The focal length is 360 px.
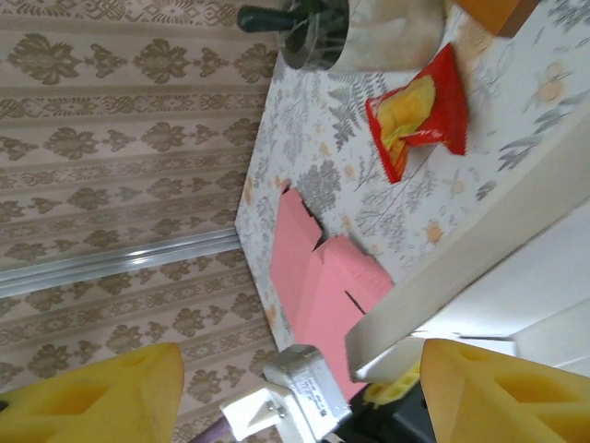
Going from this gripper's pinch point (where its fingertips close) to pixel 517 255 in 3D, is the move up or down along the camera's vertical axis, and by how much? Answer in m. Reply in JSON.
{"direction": "up", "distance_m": 0.023}

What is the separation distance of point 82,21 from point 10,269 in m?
0.575

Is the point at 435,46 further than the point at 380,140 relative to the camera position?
No

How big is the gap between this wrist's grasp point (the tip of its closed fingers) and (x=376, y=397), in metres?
0.154

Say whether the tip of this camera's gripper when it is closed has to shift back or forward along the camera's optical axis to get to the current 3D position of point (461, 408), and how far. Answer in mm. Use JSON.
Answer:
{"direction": "back", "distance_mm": 21}

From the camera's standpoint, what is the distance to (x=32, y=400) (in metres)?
0.064

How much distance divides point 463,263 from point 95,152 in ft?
1.936

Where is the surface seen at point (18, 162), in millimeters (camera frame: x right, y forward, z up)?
(-420, 536, 88)

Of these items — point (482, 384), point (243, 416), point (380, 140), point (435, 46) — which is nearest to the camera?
point (482, 384)

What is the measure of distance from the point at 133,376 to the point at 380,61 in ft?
0.863

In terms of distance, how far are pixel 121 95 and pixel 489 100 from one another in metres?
0.471

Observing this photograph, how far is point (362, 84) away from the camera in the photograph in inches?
14.33

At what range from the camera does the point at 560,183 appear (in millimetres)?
118

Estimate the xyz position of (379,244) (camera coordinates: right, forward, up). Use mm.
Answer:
(87, 386, -25)

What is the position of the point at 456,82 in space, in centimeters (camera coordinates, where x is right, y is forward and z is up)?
(11.4, 25.6, 9.9)

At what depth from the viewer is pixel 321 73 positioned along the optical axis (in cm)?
42.9

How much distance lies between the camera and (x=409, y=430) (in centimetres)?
19.5

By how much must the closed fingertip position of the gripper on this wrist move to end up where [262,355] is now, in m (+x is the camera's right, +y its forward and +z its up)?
(-0.082, 0.727, -0.271)

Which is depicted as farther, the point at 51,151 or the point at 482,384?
the point at 51,151

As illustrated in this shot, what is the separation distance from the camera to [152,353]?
8.2cm

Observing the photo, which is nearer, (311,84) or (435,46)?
(435,46)

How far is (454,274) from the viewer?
0.512 ft

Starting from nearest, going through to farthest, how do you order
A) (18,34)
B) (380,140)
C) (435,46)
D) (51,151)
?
(435,46), (380,140), (18,34), (51,151)

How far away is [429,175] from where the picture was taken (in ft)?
1.007

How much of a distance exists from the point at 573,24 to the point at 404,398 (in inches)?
8.92

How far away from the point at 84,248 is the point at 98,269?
0.202ft

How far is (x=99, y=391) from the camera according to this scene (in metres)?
0.070
